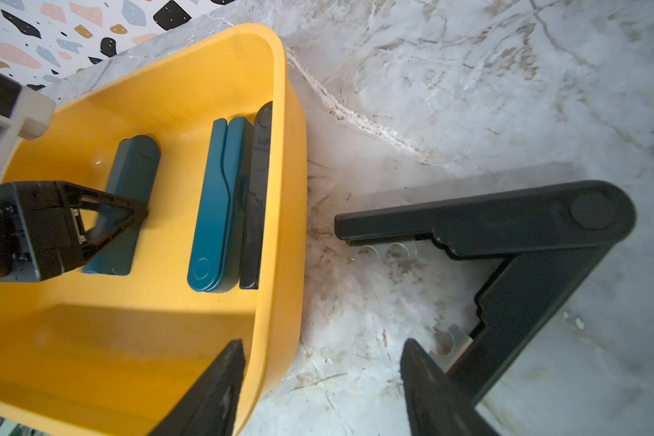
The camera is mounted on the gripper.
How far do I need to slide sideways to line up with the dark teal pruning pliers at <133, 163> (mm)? For the dark teal pruning pliers at <133, 163>: 198 millimeters left.
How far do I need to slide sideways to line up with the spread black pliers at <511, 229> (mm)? For the spread black pliers at <511, 229>: 94 millimeters right.
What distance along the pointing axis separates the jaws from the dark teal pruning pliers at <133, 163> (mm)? Something like 187 millimeters.
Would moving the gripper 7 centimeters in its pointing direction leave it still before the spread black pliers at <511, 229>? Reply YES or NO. NO.
